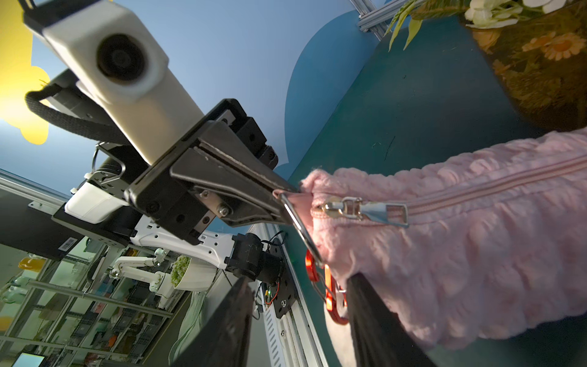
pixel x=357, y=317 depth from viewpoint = 7.1 cm
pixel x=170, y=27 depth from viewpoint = 58.3 cm
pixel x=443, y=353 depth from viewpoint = 23.6 cm
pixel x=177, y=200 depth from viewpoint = 15.1 cm
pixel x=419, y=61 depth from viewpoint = 51.9 cm
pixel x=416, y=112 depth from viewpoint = 44.5 cm
